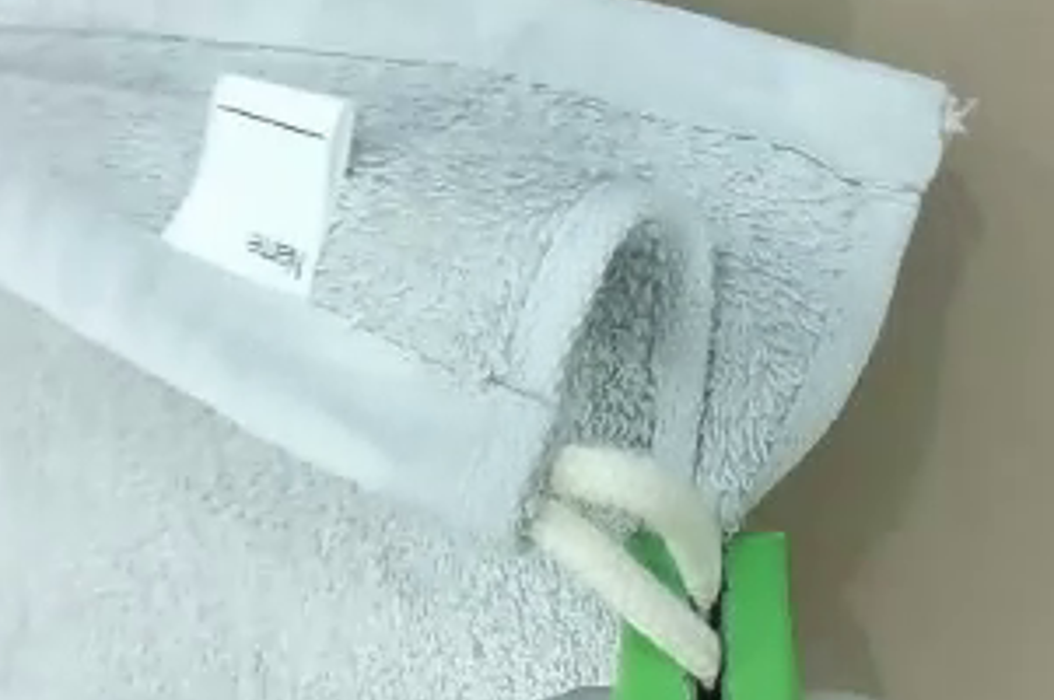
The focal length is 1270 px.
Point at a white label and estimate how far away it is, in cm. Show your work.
Location: (257, 208)
Endpoints: (234, 271), (295, 88)
Size in the image = √((295 − 234)² + (271 − 88)²) = 193 px
Physical size ≈ 2.8 cm
Distance from the camera = focal length × physical size ÷ size in the image = 1270 × 2.8 ÷ 193 = 18.4 cm
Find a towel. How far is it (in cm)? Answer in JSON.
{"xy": [141, 516], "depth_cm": 21.1}
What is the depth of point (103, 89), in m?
0.191
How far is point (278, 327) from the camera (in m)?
0.177
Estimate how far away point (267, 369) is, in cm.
17.8
